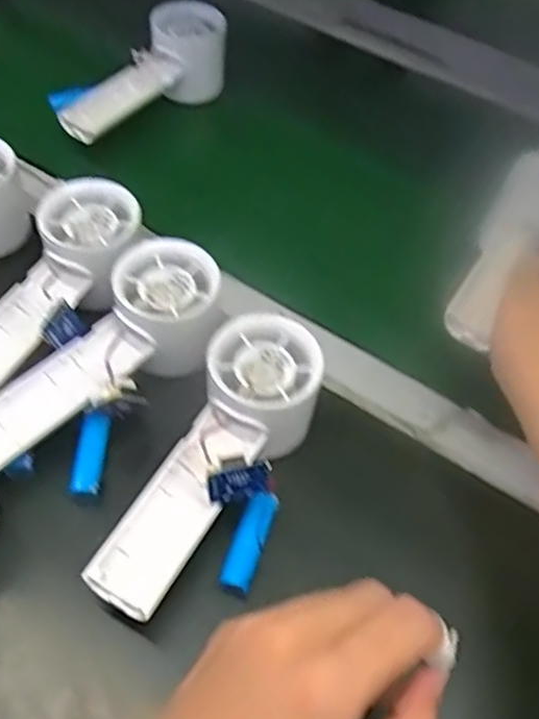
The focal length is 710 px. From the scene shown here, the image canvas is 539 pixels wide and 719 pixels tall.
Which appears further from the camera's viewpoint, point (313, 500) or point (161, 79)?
point (161, 79)

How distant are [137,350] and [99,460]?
0.201 ft

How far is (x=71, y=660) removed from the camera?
316 mm

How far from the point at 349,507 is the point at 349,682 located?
188 mm

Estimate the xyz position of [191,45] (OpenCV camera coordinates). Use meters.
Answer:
(-0.061, -0.245, 0.557)

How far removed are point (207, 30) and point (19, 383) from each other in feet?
1.14

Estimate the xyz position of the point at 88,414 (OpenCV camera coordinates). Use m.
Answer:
(-0.094, 0.029, 0.364)

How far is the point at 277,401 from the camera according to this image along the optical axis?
346 millimetres

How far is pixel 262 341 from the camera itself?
0.37 m

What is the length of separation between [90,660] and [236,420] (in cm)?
13.0

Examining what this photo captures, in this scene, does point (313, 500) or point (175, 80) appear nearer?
point (313, 500)

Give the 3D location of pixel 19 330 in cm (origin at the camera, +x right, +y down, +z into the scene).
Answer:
(-14.4, -1.7, 40.4)

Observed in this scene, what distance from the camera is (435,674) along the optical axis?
0.863 ft

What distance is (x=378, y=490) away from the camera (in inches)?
16.06

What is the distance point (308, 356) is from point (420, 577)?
14.3 centimetres

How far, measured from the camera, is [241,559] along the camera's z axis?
332 millimetres

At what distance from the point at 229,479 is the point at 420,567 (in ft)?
0.47

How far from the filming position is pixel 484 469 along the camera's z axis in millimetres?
393

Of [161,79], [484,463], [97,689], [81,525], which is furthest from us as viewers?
[161,79]

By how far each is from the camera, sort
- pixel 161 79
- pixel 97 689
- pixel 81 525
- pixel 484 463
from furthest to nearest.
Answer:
pixel 161 79
pixel 484 463
pixel 81 525
pixel 97 689

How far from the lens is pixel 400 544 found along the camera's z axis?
40.1 centimetres

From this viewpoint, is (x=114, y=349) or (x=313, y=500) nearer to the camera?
(x=114, y=349)

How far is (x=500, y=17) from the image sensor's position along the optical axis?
1.01 metres
